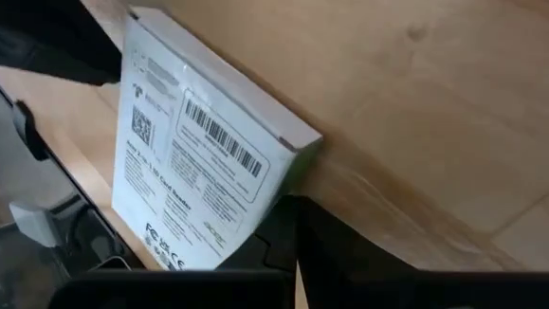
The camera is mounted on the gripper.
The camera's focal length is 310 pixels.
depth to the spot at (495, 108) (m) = 0.068
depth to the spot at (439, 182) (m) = 0.079
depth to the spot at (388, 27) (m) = 0.075
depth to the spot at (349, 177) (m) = 0.095
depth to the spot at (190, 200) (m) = 0.126
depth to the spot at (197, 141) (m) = 0.112
